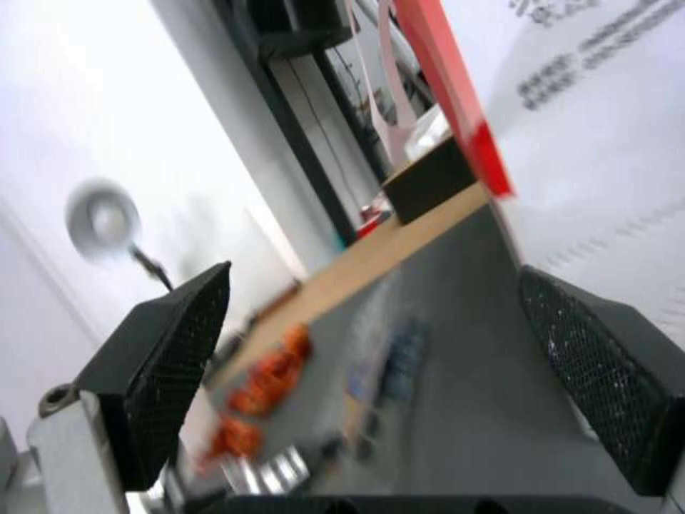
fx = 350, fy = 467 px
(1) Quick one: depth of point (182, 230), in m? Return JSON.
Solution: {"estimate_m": 1.022}
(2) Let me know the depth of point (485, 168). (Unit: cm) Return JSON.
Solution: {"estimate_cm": 16.5}
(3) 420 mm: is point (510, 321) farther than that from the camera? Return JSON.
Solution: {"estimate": false}
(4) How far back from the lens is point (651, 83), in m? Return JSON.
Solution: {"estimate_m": 0.131}
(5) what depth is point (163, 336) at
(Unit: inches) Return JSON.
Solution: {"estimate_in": 3.2}
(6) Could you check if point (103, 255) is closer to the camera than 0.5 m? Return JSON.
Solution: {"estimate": false}
